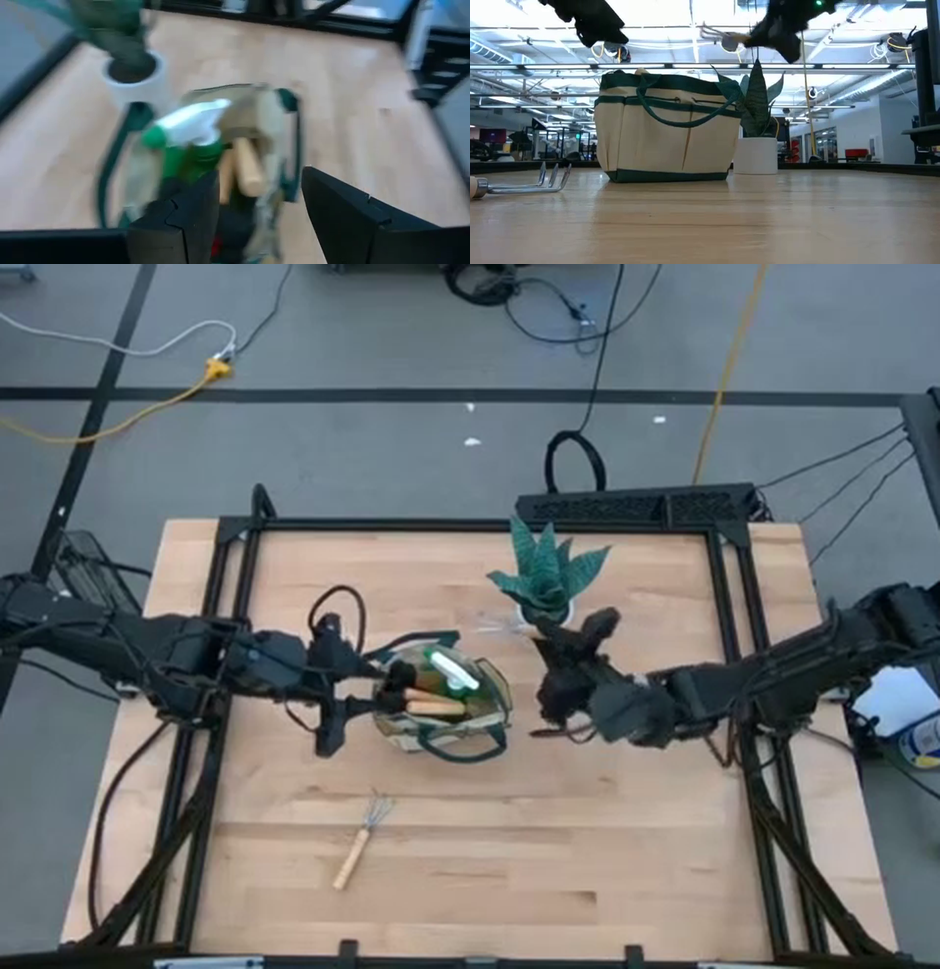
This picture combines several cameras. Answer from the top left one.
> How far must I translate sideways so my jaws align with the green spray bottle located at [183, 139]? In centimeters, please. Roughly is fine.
6 centimeters to the left
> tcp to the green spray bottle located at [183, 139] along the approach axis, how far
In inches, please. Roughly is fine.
roughly 4 inches
